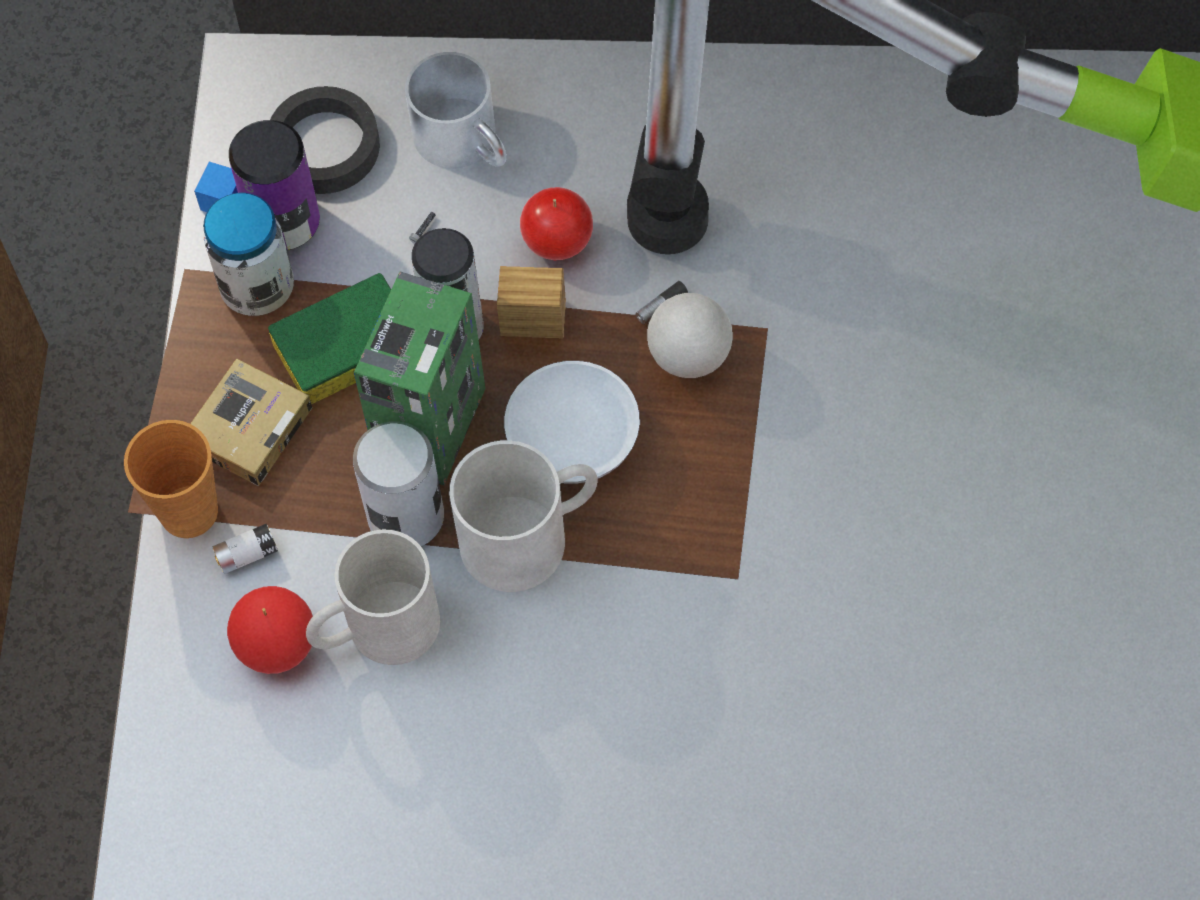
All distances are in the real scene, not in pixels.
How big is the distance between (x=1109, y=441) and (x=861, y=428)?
214 millimetres

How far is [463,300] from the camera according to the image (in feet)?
7.065

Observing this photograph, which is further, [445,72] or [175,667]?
[445,72]

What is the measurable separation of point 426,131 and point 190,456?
0.377 meters

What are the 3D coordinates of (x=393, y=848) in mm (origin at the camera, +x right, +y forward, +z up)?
(-168, 2129, -324)

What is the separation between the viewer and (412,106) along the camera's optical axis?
7.723 ft

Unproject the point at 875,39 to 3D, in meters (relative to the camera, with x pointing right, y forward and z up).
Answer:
(0.282, 2.687, 0.421)

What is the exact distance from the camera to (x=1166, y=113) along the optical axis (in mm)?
2069

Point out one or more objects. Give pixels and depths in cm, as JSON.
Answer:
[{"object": "mug", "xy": [452, 111], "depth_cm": 243.5}, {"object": "can", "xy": [277, 176], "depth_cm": 227.2}]

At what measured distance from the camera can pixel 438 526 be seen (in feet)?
7.347

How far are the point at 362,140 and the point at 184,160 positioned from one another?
85.7 centimetres

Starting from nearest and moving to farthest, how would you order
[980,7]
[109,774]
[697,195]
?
1. [109,774]
2. [697,195]
3. [980,7]

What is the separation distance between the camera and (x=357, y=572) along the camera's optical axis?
85.79 inches

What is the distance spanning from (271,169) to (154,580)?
14.53 inches

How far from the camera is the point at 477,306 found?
2283mm

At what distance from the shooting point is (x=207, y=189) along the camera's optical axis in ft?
7.778

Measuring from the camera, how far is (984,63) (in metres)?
2.040

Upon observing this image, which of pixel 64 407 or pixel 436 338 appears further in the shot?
pixel 64 407
